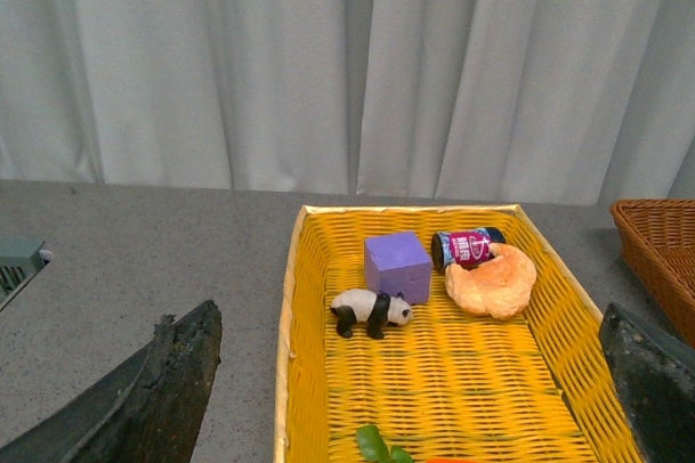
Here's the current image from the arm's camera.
how far do I still have to push forward to be even with the yellow tray basket near [292, 330]
Answer: 21.2cm
Should the hand be moved left or right to match up with the yellow tray basket near [292, 330]?
Answer: left
End effector frame, image vertical: up or down toward the yellow tray basket near [292, 330]?
Answer: down
